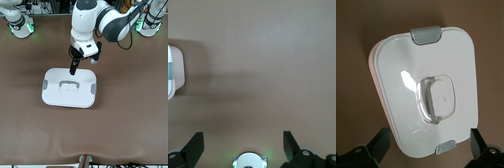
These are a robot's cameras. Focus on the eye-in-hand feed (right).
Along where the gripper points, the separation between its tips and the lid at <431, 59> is 16.1 cm.
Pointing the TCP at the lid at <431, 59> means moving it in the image up.
